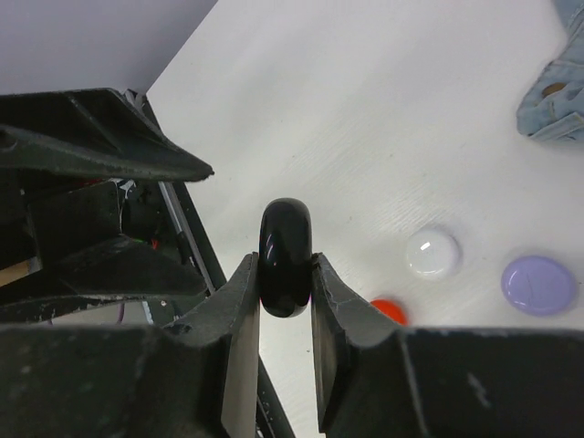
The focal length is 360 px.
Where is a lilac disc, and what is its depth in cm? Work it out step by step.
Pixel: (538, 286)
Edges: (525, 312), (551, 259)
Size in pixels = sqrt((551 - 525)^2 + (312 - 259)^2) = 59 px
True size: about 4.7 cm
Depth = focal length * true size / size in pixels = 360 * 4.7 / 59 = 28.7 cm
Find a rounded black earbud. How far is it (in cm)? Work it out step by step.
Pixel: (285, 266)
Edges: (285, 198), (285, 317)
Size in pixels = 317 - 198 = 119 px
True size: about 4.5 cm
Depth = focal length * true size / size in pixels = 360 * 4.5 / 119 = 13.6 cm
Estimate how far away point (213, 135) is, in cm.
54.9
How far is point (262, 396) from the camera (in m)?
0.427
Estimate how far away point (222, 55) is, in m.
0.570
